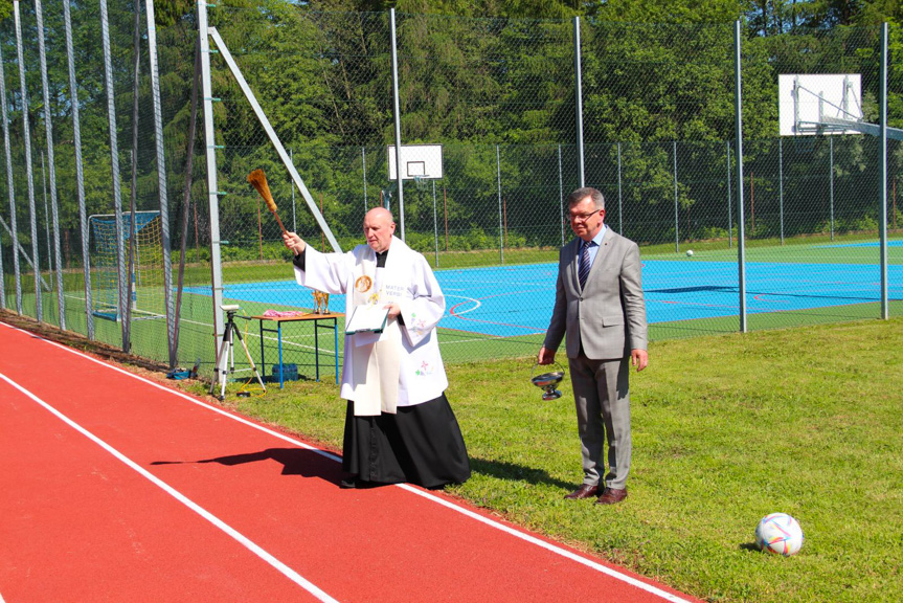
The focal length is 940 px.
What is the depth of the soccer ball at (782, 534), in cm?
499.2
